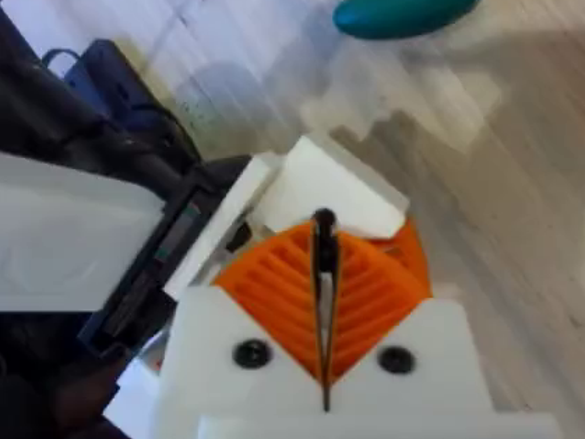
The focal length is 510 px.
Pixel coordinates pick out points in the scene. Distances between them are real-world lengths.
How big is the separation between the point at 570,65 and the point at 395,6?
113 millimetres

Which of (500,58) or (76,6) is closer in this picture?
(500,58)

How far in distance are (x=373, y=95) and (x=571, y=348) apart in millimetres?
223

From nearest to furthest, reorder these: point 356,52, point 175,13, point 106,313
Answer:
point 106,313
point 356,52
point 175,13

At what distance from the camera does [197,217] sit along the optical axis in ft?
0.676

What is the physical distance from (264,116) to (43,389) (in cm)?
140.6

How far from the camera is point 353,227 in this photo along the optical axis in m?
0.205

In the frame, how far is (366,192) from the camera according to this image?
20.0 cm

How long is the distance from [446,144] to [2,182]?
0.270 meters

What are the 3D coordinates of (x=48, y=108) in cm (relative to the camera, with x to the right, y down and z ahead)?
(-10.8, -4.9, 23.1)

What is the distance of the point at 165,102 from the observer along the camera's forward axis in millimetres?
420

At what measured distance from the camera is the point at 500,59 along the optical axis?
0.319 m

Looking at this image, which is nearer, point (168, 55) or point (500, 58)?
point (500, 58)

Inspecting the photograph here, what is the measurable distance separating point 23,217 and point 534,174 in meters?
0.293

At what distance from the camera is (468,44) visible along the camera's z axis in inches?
12.76

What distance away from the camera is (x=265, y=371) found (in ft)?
0.409

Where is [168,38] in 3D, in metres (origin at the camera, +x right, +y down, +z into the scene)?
(-0.097, -0.142, 0.405)

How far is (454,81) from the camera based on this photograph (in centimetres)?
33.3

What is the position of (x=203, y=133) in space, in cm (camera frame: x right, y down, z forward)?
(-7.1, -6.9, 41.3)

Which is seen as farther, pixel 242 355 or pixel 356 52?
pixel 356 52

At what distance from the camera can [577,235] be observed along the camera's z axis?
326 millimetres

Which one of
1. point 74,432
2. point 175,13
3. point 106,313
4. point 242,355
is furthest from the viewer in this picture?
point 74,432

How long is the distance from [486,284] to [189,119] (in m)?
0.261
